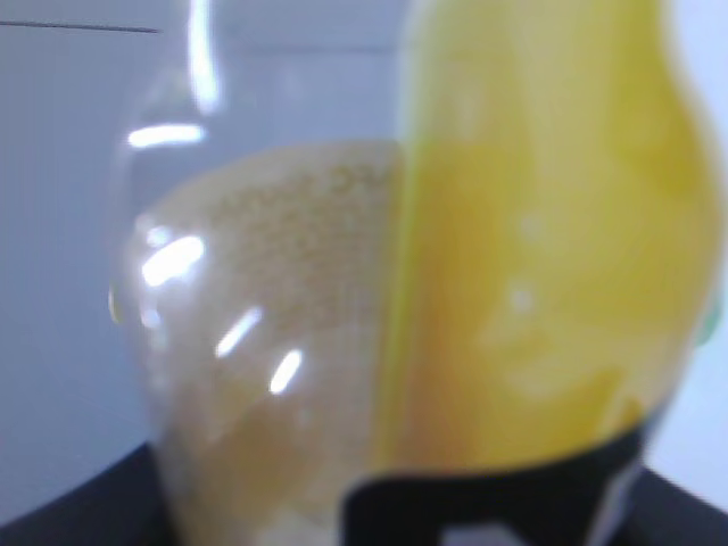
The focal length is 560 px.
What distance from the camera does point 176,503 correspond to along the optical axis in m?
0.072

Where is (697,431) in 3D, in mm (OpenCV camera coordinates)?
(134, 71, 228)

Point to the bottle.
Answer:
(535, 262)

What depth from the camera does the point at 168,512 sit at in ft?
0.226

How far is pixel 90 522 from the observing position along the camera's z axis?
0.212 ft

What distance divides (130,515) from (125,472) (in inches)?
0.49

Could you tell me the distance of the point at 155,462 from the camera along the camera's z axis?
0.082 metres

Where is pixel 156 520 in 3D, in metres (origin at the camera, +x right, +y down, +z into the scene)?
(-0.025, 0.031, 0.066)

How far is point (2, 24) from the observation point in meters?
0.277

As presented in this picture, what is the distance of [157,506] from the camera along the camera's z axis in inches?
2.71

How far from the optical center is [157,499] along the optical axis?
7.0 cm

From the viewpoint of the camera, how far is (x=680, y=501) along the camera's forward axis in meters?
0.071
